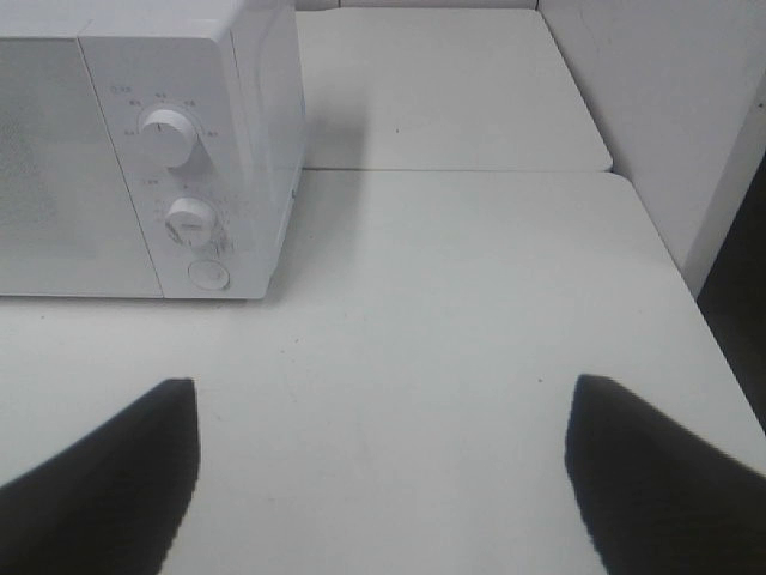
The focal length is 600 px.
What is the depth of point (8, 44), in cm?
39.4
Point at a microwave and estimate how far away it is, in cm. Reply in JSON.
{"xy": [152, 116], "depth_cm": 41.7}
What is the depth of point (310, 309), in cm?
55.3
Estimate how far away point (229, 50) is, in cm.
41.6
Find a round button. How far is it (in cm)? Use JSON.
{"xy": [208, 274], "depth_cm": 52.1}
